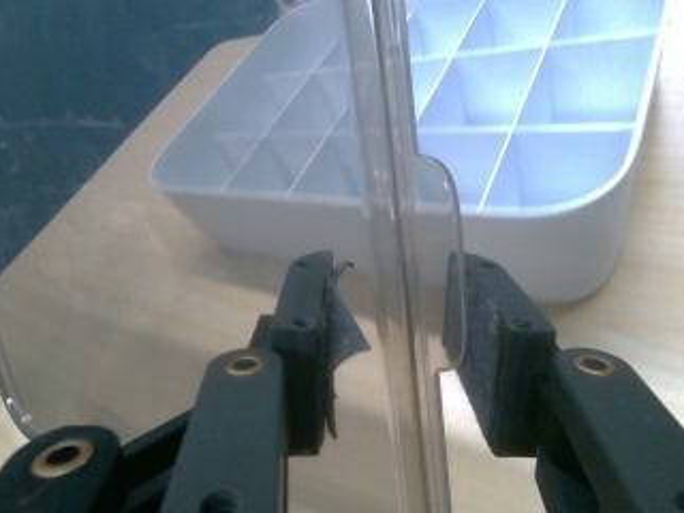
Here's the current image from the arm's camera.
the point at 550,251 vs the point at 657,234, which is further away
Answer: The point at 657,234.
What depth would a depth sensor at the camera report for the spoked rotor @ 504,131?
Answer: I can't spot any spoked rotor.
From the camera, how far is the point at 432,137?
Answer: 28 centimetres.
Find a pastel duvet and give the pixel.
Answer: I don't see any pastel duvet in this image.
